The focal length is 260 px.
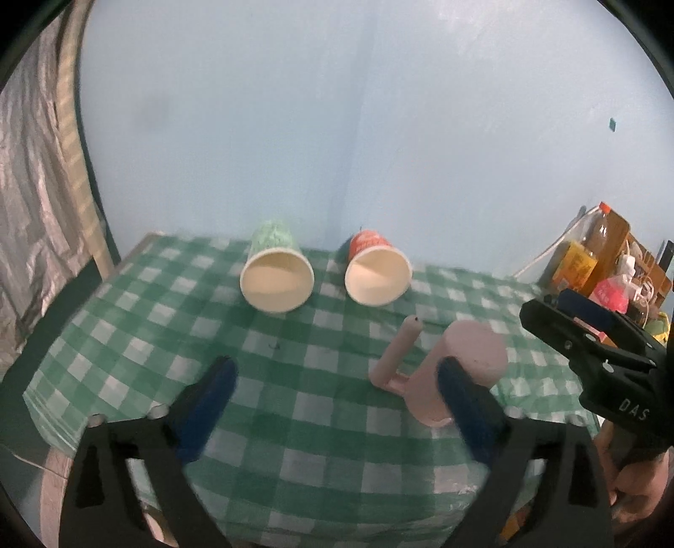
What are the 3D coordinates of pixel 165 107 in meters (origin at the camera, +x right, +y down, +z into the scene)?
(-0.272, -0.285, 0.276)

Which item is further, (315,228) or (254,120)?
(315,228)

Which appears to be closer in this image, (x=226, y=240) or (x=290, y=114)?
(x=290, y=114)

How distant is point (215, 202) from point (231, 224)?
0.05 m

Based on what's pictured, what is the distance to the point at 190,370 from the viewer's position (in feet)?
0.75

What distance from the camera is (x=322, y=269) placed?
402 millimetres

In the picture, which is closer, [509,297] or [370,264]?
[370,264]

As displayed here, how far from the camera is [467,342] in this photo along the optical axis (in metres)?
0.19

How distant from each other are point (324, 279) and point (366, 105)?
267 millimetres

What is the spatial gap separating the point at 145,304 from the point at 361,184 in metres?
0.36

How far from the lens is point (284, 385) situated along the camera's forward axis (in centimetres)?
24.0

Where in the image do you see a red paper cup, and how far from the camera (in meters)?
(377, 272), 0.372 meters

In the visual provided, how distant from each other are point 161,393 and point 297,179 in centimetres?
34.3

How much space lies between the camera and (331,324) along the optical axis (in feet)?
1.03

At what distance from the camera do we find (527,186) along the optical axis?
0.36m

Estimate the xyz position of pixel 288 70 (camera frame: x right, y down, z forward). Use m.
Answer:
(-0.065, -0.299, 0.266)

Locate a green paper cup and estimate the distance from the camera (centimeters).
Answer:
(276, 269), 33.0 centimeters

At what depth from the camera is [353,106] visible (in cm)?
30.5

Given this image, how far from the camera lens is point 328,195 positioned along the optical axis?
1.286 feet
